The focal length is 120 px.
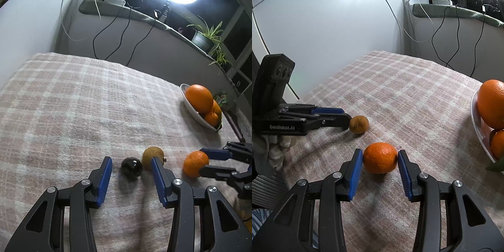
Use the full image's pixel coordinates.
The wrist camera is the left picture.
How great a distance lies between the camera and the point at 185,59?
1.837 ft

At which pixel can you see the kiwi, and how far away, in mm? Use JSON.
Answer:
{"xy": [152, 152], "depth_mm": 133}

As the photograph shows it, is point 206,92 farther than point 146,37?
No

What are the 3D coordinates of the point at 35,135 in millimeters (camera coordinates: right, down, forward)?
(-106, 10, 111)

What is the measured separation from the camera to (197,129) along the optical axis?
253 mm

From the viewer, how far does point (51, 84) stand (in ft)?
0.548

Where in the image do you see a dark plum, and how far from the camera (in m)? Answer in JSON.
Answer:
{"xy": [131, 167], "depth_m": 0.115}

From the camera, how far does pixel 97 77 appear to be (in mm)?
224

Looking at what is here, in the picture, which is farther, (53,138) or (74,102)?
(74,102)

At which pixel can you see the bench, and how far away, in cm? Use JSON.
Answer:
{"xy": [66, 108], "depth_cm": 15.1}

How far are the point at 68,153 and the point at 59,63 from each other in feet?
0.694

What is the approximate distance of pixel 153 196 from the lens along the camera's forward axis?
119mm

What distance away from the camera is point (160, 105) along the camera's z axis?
247 mm

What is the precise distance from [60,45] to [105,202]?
0.635 meters

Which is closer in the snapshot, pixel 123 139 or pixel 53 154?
pixel 53 154

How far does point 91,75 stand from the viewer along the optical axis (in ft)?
0.726

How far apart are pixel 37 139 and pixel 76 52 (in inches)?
20.63

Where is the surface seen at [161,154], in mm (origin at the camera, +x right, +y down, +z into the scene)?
(41, 34, 132)

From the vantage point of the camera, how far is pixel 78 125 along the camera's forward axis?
143mm

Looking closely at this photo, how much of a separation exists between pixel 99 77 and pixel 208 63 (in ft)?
2.494
